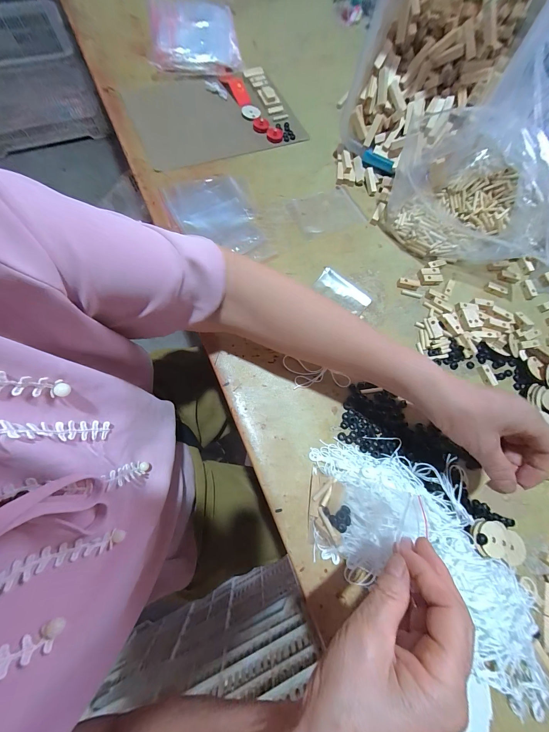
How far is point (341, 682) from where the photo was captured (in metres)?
0.150

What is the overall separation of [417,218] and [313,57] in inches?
23.56

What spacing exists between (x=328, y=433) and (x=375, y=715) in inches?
8.36

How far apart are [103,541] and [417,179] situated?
1.967 feet

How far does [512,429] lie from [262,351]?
263mm

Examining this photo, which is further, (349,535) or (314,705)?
(349,535)

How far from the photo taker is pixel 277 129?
0.481 metres

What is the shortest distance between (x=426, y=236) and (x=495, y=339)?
0.611ft

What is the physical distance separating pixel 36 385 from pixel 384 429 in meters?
0.339

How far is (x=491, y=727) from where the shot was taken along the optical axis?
249 mm

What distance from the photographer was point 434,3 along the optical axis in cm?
38.2

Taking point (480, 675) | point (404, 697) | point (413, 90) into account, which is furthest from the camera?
point (413, 90)

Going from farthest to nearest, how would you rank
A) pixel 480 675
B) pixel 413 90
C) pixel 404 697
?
pixel 413 90, pixel 480 675, pixel 404 697

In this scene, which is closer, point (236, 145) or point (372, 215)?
point (372, 215)

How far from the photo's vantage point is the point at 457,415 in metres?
0.229

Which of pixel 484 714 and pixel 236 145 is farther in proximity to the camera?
pixel 236 145

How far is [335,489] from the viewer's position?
0.274m

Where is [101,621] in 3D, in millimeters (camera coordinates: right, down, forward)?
(-140, 206, 213)

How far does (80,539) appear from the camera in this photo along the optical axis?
0.670 ft

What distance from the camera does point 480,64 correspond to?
38.2 cm

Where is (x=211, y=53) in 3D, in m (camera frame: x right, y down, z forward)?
(-0.128, -0.632, 0.534)

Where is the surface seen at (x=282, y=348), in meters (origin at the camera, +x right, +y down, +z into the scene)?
(0.008, -0.018, 0.276)

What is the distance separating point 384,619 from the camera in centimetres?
16.7
